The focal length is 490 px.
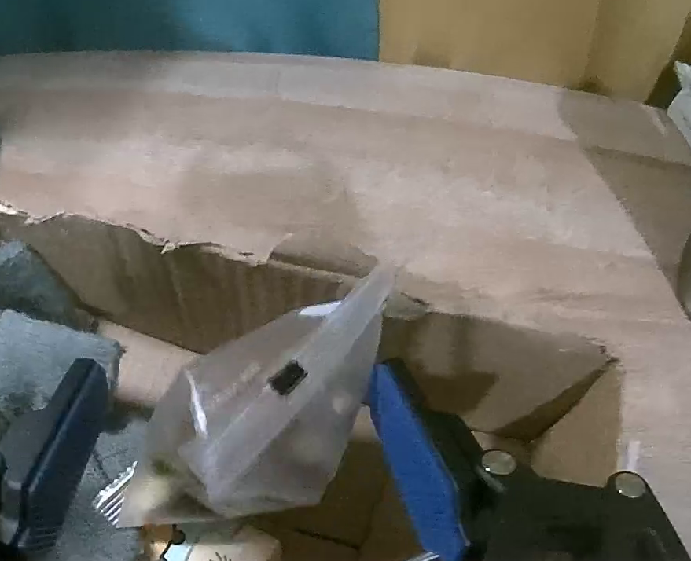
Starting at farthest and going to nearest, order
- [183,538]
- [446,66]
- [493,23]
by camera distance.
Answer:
[446,66] > [493,23] > [183,538]

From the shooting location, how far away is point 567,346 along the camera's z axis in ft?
0.424

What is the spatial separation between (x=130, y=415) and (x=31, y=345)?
44 mm

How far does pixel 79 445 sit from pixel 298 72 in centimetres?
31.3

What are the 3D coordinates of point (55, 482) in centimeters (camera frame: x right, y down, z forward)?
(-5.0, 3.8, 7.0)

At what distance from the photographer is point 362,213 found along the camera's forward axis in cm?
25.1

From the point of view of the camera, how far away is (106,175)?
0.261 metres

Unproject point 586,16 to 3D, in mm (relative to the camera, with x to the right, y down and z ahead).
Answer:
(183, -178, 276)

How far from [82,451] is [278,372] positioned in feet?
0.157

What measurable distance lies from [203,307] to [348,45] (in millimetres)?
266

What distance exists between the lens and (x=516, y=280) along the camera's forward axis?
0.229 meters

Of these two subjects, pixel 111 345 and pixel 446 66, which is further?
pixel 446 66

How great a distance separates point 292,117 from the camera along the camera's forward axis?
30.0 cm

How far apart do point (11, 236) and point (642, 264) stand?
314mm

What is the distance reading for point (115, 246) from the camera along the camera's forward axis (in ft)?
0.485

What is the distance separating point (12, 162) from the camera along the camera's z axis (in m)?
0.264

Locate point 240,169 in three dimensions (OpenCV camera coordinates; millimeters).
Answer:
(-60, -65, 269)

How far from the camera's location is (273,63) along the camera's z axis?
341 millimetres

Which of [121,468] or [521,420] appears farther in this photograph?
[521,420]

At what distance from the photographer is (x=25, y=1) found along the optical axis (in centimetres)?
30.5

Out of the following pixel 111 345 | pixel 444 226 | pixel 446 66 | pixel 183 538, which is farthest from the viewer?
pixel 446 66

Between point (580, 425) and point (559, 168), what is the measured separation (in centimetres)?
19.1

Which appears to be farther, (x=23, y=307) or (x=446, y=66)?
(x=446, y=66)
